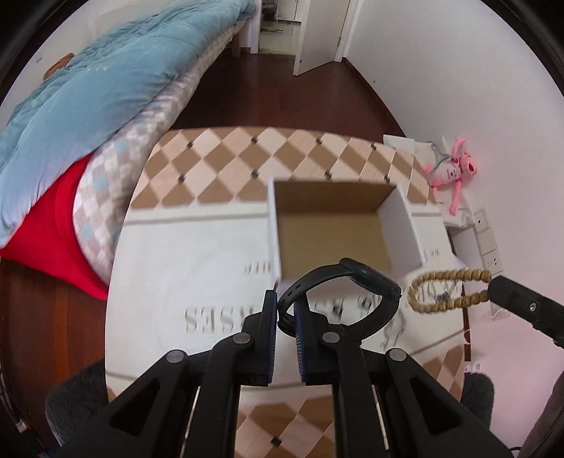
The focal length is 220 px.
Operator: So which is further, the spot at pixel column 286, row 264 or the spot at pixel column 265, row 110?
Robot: The more distant is the spot at pixel column 265, row 110.
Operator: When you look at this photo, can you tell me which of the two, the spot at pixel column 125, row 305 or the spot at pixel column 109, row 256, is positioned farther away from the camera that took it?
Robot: The spot at pixel column 109, row 256 is the farther one.
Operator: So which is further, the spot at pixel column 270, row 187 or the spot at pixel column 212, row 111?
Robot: Looks like the spot at pixel column 212, row 111.
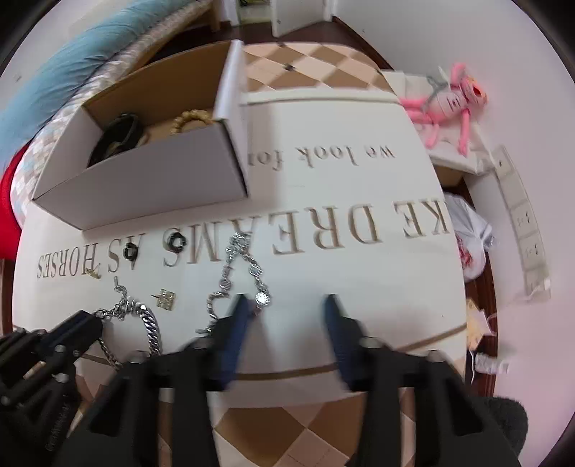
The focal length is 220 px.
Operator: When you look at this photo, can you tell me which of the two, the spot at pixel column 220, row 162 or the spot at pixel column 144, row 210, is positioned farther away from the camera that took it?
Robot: The spot at pixel column 144, row 210 is the farther one.
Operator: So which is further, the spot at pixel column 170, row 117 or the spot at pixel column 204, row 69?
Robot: Looks like the spot at pixel column 170, row 117.
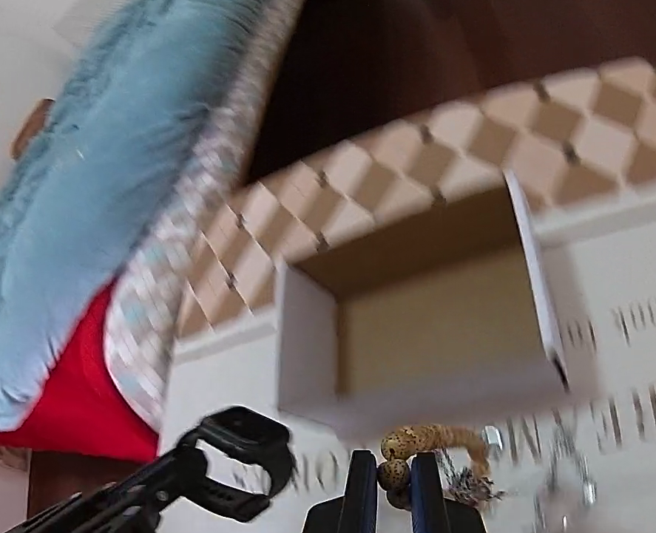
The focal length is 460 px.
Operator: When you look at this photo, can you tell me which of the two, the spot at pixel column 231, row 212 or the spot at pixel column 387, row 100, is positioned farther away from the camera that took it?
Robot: The spot at pixel column 387, row 100 is the farther one.
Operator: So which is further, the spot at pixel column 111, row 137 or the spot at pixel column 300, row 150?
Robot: Looks like the spot at pixel column 300, row 150.
